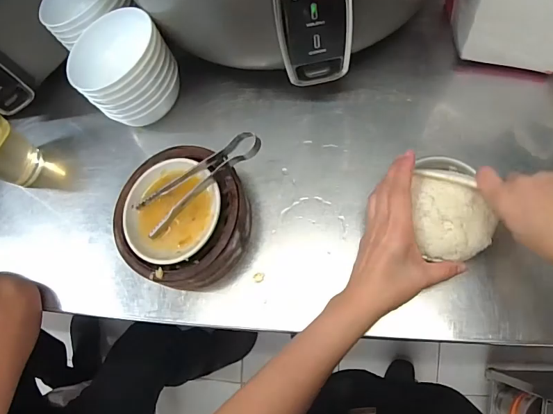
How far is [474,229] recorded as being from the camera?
0.367 m

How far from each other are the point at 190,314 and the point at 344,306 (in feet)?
0.611

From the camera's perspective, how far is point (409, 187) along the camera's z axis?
374mm

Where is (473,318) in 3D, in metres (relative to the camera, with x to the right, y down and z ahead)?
(0.288, 0.161, 0.564)

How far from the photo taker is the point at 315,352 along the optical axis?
34.0 cm

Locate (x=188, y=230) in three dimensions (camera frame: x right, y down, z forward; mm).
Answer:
(-91, 21, 440)

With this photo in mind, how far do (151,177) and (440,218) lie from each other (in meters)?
0.303

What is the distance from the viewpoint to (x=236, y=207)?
0.423 metres

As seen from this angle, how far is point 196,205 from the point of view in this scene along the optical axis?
0.445 metres

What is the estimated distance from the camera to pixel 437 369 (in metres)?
1.115

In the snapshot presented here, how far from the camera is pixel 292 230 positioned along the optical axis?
466 mm

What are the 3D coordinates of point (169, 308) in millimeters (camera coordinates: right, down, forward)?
(-124, 108, 465)

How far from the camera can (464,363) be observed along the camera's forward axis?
1.092 m

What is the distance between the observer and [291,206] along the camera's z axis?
473mm

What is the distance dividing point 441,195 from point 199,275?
243mm
